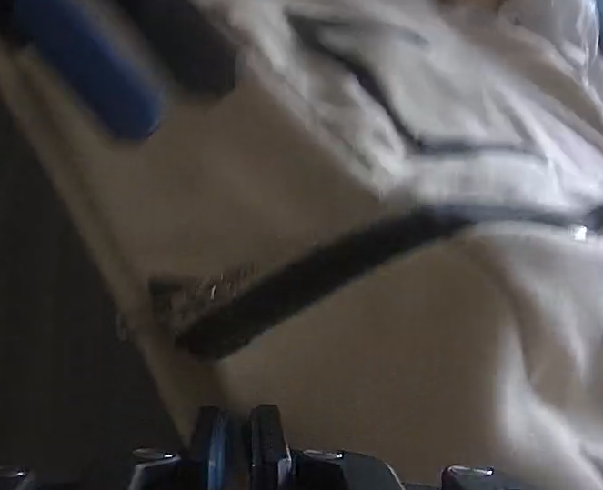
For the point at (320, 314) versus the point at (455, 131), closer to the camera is the point at (320, 314).
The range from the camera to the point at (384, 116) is 11.5 inches.
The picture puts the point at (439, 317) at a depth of 7.7 inches.
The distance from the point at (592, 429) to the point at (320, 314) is 3.7 inches.
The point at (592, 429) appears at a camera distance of 7.6 inches.
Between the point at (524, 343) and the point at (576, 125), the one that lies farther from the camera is the point at (576, 125).
